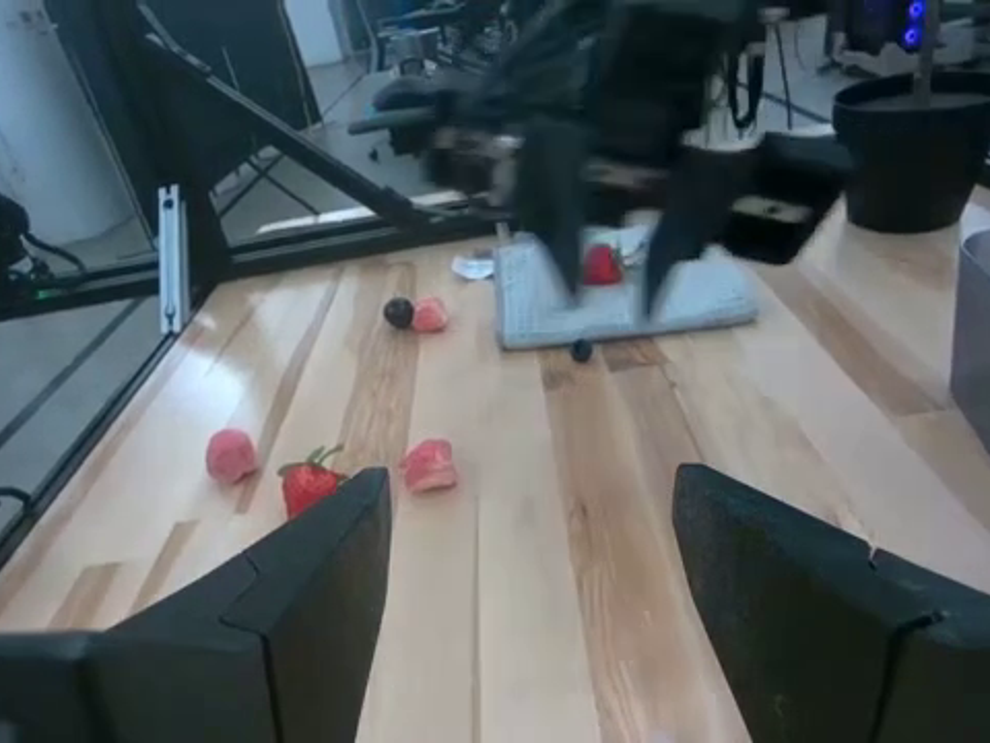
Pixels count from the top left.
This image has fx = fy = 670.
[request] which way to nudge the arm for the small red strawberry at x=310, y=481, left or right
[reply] left
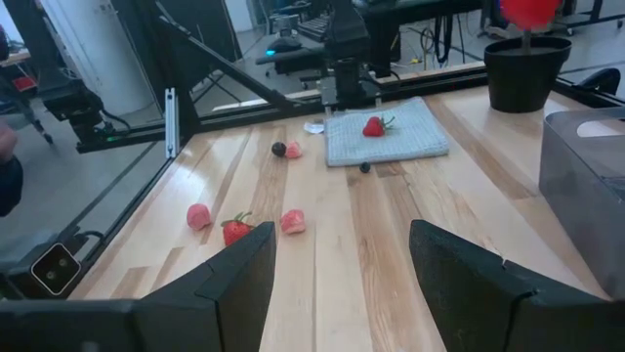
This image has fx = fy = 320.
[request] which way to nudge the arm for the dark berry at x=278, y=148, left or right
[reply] left
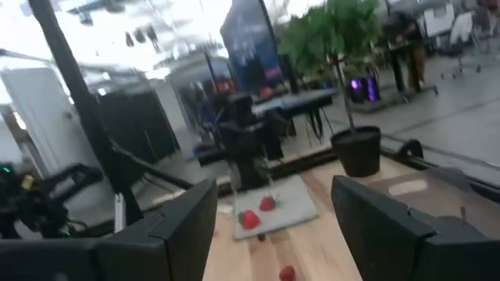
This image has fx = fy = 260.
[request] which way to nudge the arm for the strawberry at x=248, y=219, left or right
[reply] left
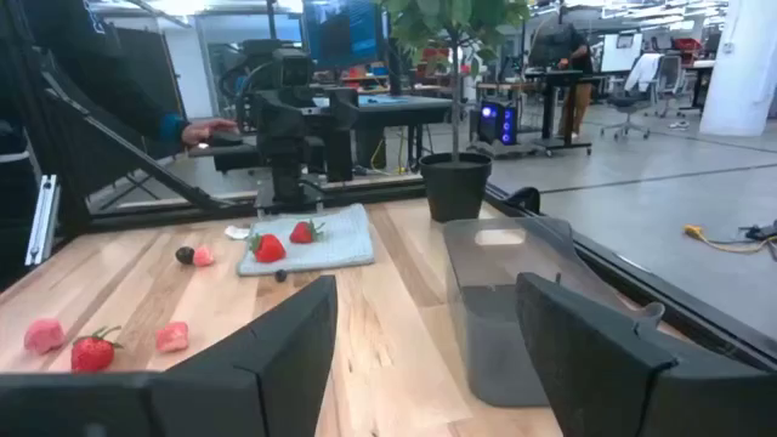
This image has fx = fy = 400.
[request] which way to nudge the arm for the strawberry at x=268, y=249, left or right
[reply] left
